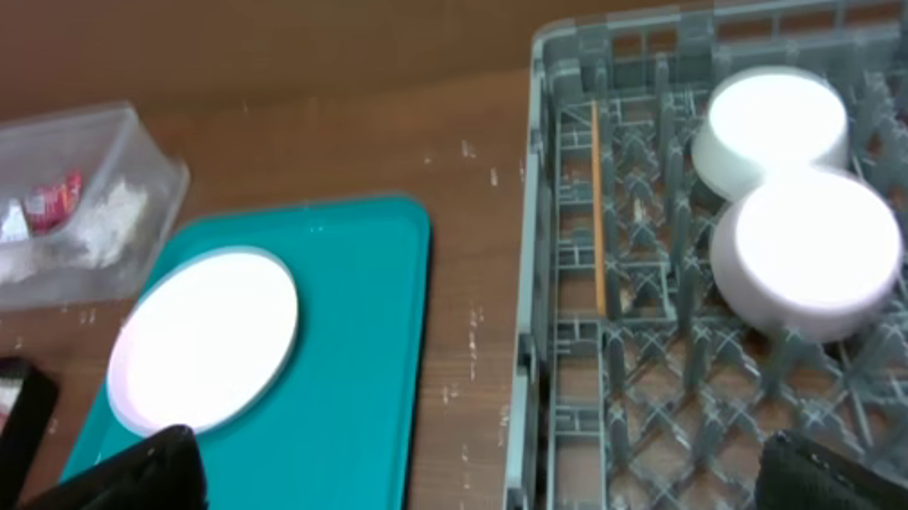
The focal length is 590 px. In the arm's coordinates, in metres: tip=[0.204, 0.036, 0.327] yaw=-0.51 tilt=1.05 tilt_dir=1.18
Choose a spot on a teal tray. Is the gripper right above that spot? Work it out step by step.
Teal tray: pixel (306, 462)
Spot straight below the gripper: below the image
Offset right in the image ≈ -0.212 m
Offset up in the image ≈ 0.096 m
Image right, in the arm's axes = (cos(yaw), sin(yaw)) = (cos(-0.51), sin(-0.51)) = (0.873, -0.488)
Image up, in the arm's axes = (-sin(yaw), cos(yaw)) = (0.488, 0.873)
Move = offset right × image right + offset up × image up = -0.212 × (0.873, -0.488) + 0.096 × (0.488, 0.873) = (-0.138, 0.187) m
Target = tip + move = (0.204, 0.036) + (-0.138, 0.187) = (0.066, 0.223) m
Distance to move = √((-0.138)² + 0.187²) = 0.232 m
Lined up (within 0.02 m)? 0.232 ≥ 0.02, so no
